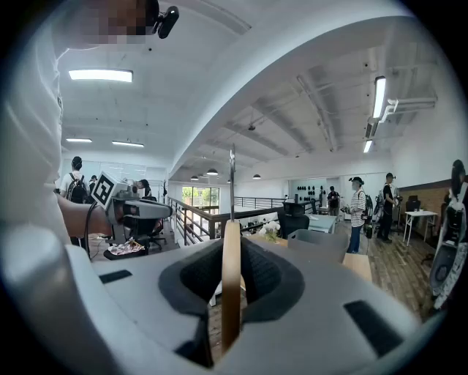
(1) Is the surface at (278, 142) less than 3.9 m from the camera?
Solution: Nope
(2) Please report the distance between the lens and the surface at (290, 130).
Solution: 3.57 m
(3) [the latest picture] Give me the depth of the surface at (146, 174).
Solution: 4.25 m
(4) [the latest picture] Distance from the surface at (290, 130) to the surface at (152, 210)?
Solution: 4.58 m
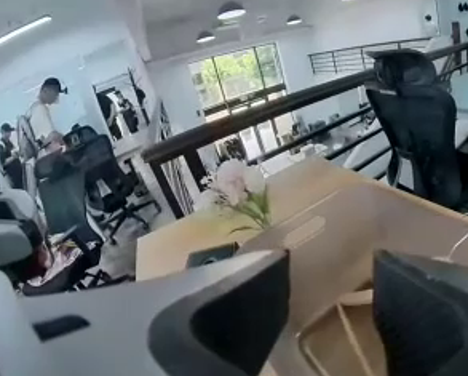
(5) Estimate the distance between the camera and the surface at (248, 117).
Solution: 1.08 m
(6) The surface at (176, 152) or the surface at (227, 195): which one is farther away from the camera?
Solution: The surface at (176, 152)
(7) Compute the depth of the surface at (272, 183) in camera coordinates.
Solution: 1.01 m
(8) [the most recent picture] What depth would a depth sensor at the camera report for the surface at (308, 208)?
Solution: 0.37 m
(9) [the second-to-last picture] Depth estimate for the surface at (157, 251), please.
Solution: 1.82 m
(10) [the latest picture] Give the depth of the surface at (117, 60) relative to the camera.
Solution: 4.67 m
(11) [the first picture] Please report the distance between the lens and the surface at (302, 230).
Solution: 0.74 m
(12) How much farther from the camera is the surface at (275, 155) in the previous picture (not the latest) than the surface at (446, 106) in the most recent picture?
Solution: 5.87 m
